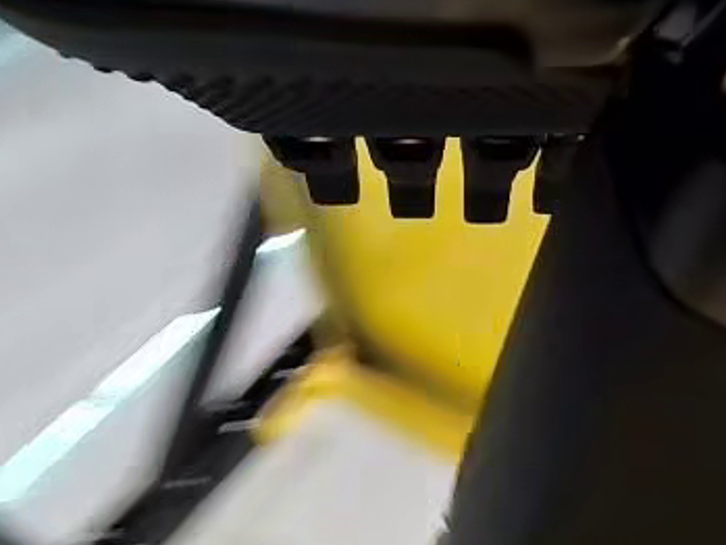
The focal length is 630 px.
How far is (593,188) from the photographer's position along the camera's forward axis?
5.7cm

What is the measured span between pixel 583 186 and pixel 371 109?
3.1 centimetres

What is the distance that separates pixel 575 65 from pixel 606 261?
0.060 ft

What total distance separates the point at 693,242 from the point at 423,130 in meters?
0.041

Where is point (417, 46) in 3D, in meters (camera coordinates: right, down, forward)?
(0.005, -0.020, 0.056)

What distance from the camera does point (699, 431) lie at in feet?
0.187

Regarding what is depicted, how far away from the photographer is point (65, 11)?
6.2 centimetres

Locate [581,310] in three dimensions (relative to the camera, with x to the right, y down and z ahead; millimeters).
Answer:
(22, 4, 60)

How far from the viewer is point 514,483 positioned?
0.235ft

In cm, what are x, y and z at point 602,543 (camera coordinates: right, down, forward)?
(2.6, 3.0, 6.8)

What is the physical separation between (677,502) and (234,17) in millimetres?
63

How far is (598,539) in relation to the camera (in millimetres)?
68

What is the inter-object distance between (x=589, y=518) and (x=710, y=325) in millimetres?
27

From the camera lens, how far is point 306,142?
11.5 cm

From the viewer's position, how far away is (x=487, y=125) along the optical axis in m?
0.078

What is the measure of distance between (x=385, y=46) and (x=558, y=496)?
5.0 cm

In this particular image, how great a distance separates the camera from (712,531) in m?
0.061

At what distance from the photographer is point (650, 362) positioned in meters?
0.056
